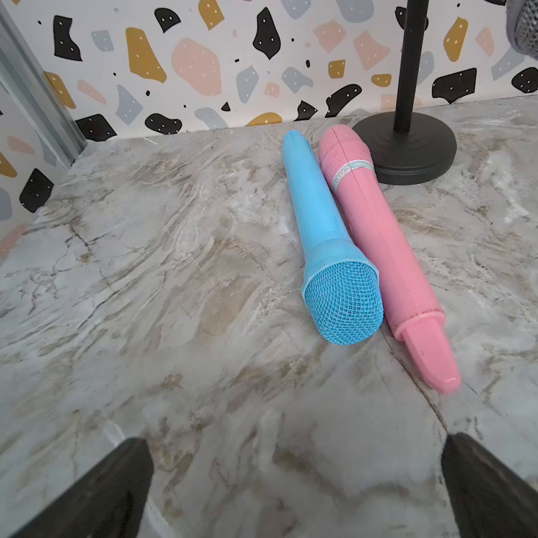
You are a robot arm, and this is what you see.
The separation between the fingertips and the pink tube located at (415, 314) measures 11 cm.
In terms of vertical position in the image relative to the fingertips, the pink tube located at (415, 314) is further up.
